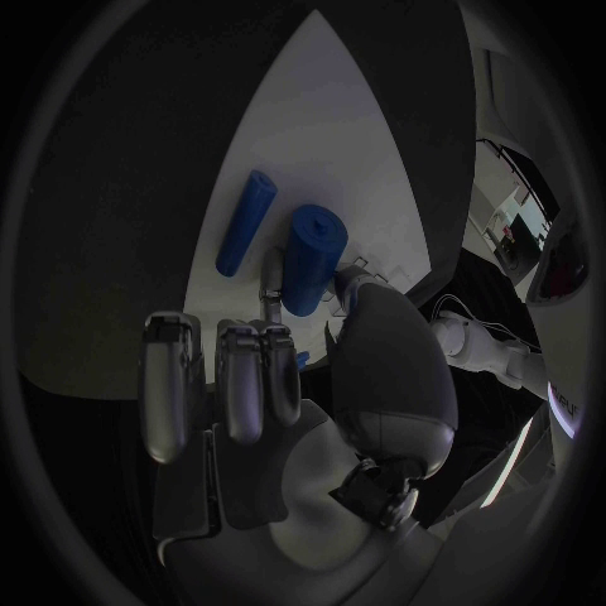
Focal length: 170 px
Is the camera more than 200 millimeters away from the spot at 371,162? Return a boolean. false
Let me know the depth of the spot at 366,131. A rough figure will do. 70 millimeters
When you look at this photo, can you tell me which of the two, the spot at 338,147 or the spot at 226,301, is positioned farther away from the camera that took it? the spot at 226,301
